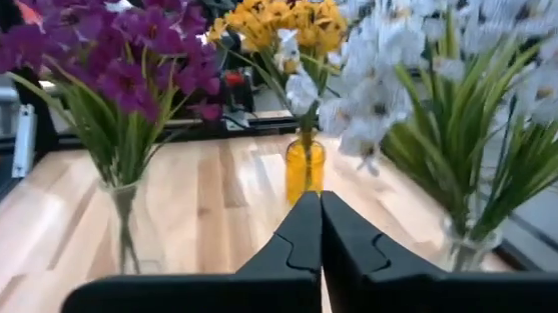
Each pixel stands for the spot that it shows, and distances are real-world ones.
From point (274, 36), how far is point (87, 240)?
0.434m

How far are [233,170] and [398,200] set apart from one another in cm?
35.2

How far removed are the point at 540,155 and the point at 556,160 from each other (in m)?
0.011

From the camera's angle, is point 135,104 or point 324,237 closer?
point 324,237

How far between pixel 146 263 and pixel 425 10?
1.333 ft

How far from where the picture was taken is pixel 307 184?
57.5 centimetres

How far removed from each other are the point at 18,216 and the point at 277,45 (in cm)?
54.5

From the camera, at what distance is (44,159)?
773mm

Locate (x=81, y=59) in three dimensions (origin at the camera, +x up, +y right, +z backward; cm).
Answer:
(8.0, -16.2, -26.7)

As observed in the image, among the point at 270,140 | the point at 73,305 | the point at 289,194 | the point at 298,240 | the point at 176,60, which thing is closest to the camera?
the point at 73,305

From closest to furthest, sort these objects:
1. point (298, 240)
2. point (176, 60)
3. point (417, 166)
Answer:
point (298, 240)
point (417, 166)
point (176, 60)

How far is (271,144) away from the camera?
853mm

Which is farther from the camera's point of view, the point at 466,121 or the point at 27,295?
the point at 27,295

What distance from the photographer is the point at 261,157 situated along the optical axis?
78.6 centimetres

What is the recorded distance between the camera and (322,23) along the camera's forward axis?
42.4 centimetres

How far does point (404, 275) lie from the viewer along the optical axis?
5.6 cm

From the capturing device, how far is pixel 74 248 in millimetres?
509

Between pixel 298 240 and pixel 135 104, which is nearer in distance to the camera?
pixel 298 240

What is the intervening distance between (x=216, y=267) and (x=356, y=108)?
0.361 metres

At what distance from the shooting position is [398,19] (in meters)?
0.210

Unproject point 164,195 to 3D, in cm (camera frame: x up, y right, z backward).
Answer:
(-7.6, -22.3, -64.0)

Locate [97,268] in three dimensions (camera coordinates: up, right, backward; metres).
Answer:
(-0.162, -0.261, -0.472)

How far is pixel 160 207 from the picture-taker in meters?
0.604
